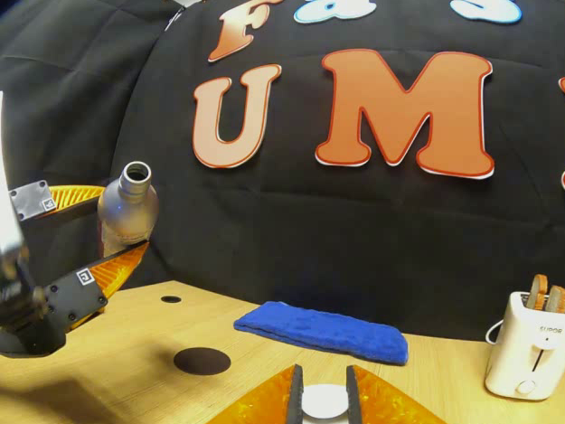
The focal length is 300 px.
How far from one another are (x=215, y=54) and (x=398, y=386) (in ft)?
3.836

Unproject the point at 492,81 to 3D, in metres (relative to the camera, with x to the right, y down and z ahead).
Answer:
(0.413, -0.327, 0.429)

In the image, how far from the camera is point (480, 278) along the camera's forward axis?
471mm

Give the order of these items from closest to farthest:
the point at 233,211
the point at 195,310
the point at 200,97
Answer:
the point at 195,310
the point at 233,211
the point at 200,97

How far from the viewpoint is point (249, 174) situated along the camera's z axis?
0.760 meters

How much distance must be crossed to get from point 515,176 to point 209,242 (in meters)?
0.806

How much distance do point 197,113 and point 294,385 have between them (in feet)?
3.116

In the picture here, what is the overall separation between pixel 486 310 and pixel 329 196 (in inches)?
17.80

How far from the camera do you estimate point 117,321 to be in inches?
21.45

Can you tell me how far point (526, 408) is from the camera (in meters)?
0.209

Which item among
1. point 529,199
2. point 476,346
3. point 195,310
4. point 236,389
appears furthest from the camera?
point 195,310

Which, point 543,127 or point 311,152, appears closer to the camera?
point 543,127

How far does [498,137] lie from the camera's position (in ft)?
1.428

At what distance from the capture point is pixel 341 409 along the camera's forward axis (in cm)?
9.5

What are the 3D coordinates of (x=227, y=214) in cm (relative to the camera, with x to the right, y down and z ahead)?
(-15.5, 0.7, 80.4)

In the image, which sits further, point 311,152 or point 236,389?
point 311,152

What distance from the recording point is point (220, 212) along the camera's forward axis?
0.820 meters

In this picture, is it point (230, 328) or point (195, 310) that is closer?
point (230, 328)

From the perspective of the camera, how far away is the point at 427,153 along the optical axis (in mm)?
524

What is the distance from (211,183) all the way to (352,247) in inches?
18.10

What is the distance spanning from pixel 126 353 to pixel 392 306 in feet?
1.843

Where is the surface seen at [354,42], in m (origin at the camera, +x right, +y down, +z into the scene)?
(0.161, -0.491, 0.603)

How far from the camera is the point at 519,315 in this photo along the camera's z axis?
28.3 cm
